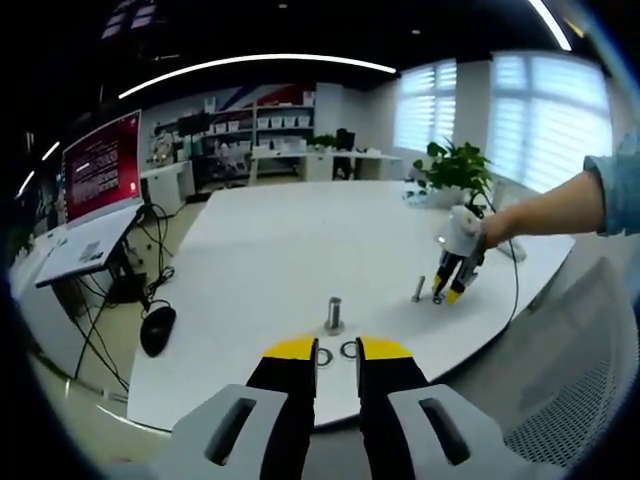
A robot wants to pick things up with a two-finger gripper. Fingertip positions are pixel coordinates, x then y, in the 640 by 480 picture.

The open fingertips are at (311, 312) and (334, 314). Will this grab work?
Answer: No

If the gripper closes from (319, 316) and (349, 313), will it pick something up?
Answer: Yes

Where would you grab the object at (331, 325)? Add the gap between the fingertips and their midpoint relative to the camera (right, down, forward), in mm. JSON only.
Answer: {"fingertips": [[322, 312], [346, 314]], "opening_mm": 38, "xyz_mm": [2, 111, 327]}

